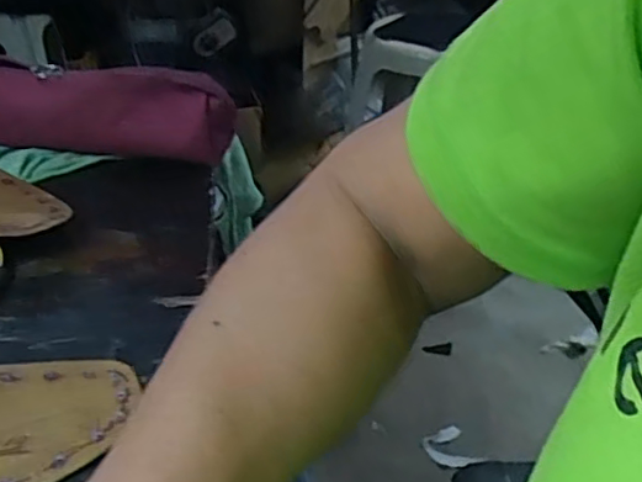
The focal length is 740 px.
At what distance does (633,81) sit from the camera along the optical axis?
203mm

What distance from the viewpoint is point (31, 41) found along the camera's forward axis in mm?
1886

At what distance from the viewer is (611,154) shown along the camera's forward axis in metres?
0.214

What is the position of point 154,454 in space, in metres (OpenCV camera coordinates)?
(-0.054, 0.069, 0.235)

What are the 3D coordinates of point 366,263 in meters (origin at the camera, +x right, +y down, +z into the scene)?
(0.018, 0.009, 0.293)

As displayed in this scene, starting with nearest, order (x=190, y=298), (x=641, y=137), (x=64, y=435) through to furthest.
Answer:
(x=641, y=137)
(x=64, y=435)
(x=190, y=298)

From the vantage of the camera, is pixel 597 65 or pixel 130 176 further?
pixel 130 176

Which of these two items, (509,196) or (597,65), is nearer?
(597,65)

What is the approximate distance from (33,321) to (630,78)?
1.144ft

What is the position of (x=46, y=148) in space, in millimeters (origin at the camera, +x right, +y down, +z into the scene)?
(-228, -77, 598)

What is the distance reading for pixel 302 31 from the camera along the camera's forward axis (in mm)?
2032

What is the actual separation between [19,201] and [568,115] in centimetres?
41.8

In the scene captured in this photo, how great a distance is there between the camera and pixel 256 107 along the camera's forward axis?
2.040m

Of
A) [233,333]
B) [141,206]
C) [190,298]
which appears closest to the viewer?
[233,333]

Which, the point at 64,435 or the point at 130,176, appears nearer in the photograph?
the point at 64,435

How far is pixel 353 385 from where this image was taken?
0.277m

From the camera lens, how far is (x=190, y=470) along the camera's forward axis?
0.231m

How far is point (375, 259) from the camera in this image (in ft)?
0.965

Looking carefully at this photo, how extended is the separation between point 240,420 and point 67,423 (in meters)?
0.148

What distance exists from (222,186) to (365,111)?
1339mm

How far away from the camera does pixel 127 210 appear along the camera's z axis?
531 mm

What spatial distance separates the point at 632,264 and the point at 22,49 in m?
1.959

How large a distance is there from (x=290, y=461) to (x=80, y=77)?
414 millimetres
